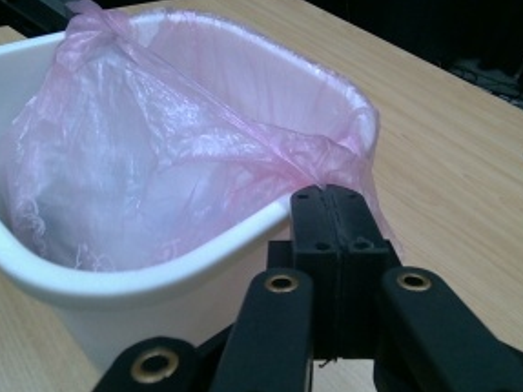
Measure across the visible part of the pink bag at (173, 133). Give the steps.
True size ≈ 13.0 cm
Endpoints: (4, 137), (375, 130)
Size in the image = √((375 - 4)² + (137 - 130)²) = 371 px
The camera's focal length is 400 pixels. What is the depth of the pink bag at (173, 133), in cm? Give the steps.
Depth = focal length × true size / size in the image = 400 × 13.0 / 371 = 14.0 cm
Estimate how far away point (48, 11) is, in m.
0.180
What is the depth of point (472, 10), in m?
1.840
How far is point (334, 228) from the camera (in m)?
0.086
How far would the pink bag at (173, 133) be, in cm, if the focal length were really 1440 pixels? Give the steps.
Depth = focal length × true size / size in the image = 1440 × 13.0 / 371 = 50.5 cm
